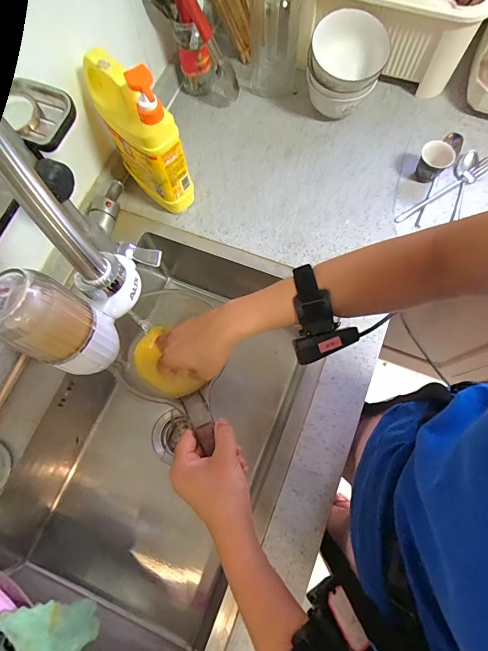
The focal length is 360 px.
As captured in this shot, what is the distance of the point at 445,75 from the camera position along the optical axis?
71.3 centimetres

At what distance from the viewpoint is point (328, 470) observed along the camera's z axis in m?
0.522

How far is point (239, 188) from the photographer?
0.666m

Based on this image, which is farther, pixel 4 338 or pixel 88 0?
pixel 88 0

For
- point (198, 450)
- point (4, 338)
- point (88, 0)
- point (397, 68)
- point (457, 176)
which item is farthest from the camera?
point (397, 68)

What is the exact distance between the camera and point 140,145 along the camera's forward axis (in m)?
0.503

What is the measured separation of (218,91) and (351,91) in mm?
264

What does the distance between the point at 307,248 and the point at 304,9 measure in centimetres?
39.3

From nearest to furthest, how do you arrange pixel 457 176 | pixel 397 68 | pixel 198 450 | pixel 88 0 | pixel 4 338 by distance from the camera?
pixel 4 338 → pixel 198 450 → pixel 88 0 → pixel 457 176 → pixel 397 68

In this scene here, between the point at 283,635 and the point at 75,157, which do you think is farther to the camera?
the point at 75,157

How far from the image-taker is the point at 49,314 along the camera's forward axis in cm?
26.2

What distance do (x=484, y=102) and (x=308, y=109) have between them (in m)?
0.318

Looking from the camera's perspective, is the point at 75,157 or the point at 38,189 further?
the point at 75,157

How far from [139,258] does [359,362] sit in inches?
14.61

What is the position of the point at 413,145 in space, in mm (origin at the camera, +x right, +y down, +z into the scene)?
(316, -335, 672)

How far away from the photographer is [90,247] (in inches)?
11.82

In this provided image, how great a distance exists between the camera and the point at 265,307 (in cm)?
37.5

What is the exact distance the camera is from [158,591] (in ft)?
2.619

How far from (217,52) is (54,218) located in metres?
0.516

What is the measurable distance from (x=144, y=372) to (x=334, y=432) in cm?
29.0

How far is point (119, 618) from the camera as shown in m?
0.605

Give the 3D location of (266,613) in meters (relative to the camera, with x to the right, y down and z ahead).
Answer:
(0.019, 0.245, 0.308)

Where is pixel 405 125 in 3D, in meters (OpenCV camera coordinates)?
(0.305, -0.377, 0.682)
